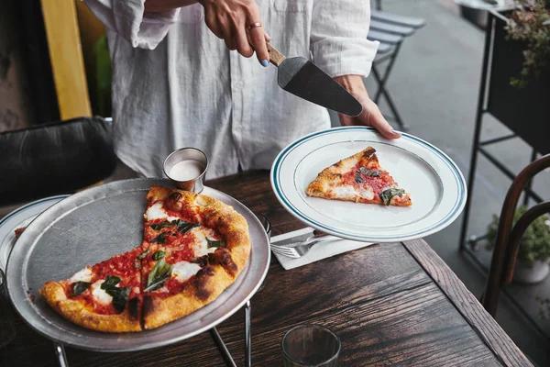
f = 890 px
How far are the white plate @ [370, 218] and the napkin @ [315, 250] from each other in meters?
around 0.13 meters
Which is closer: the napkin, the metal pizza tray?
the metal pizza tray
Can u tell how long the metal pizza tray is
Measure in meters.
around 0.34 meters
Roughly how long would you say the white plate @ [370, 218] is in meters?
around 0.30 meters
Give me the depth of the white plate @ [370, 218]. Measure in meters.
around 1.31 meters
